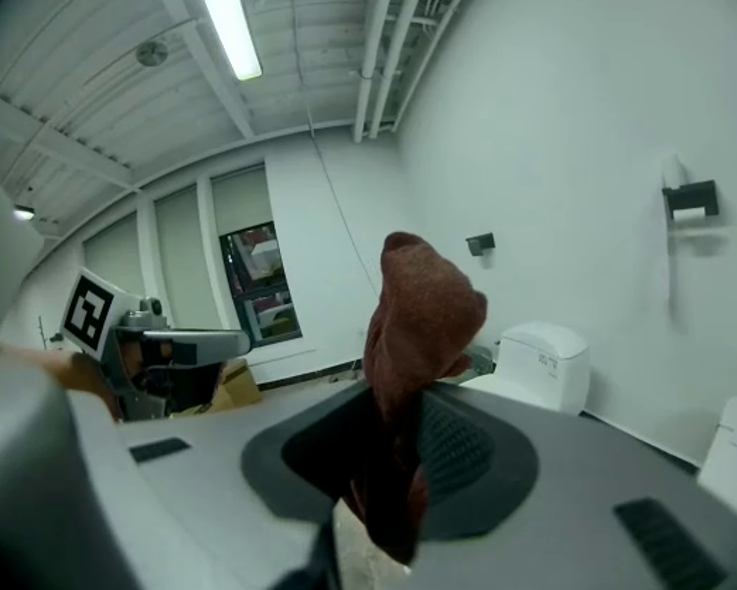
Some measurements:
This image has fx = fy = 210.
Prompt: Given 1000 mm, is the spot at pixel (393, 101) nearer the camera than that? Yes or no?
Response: No

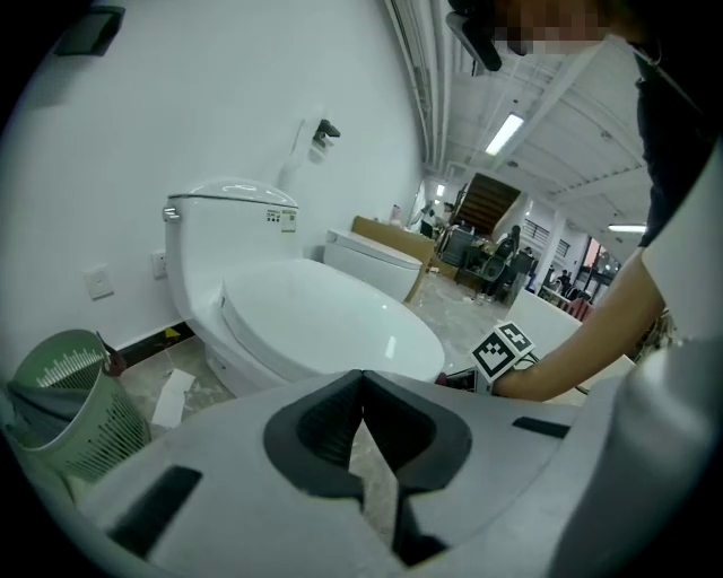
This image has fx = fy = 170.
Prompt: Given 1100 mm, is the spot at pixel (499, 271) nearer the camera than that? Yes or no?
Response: No

